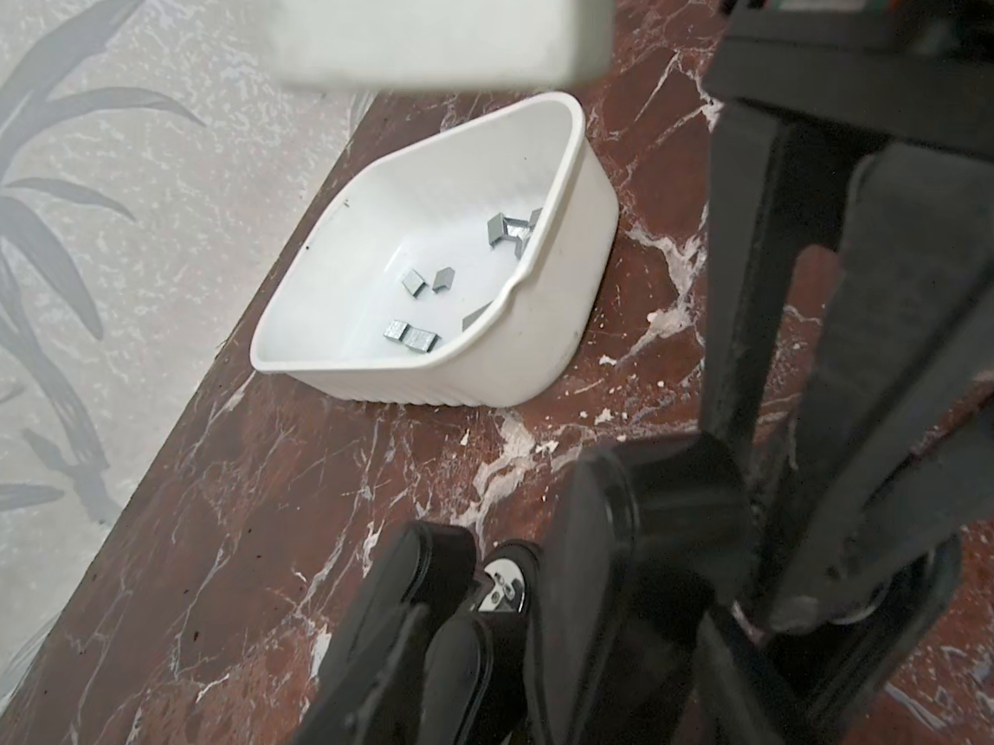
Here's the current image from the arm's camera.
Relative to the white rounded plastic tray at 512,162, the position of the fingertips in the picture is lower.
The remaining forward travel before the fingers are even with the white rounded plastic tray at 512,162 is 315 mm.
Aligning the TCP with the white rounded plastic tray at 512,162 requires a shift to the left.
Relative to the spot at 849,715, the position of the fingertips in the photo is higher.
